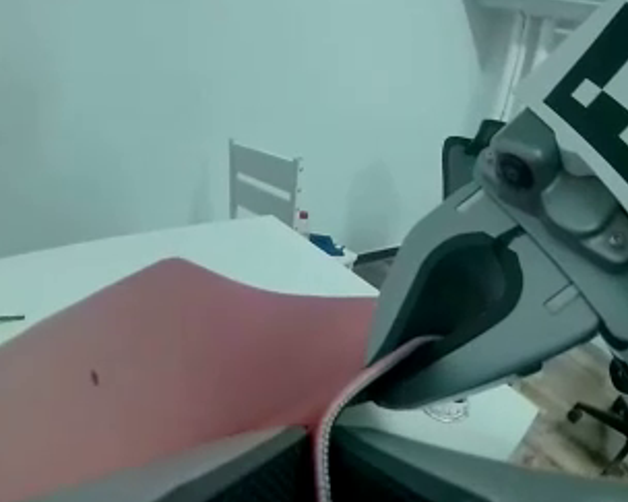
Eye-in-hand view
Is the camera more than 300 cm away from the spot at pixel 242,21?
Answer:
No
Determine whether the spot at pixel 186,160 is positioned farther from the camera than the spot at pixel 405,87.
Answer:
No
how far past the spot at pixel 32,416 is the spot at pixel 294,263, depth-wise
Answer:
32.5 cm
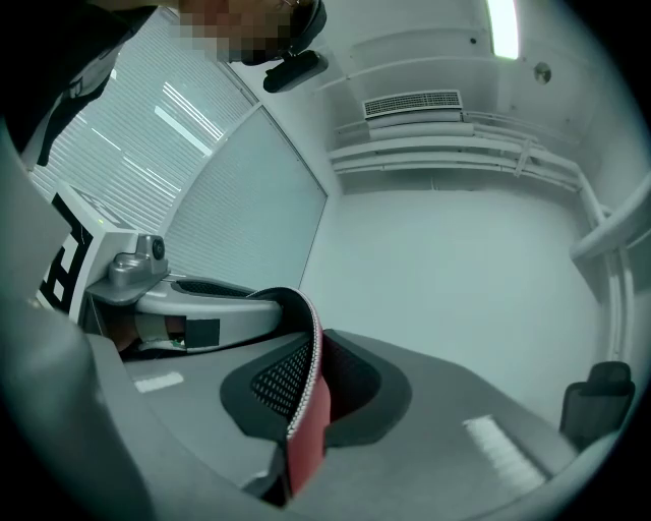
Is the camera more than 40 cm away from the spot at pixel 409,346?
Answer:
Yes
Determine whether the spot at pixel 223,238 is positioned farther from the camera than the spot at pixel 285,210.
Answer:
No
